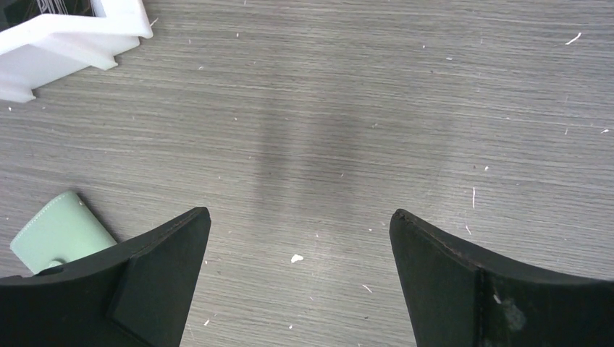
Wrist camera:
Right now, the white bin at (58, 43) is 216 mm from the gripper tips.
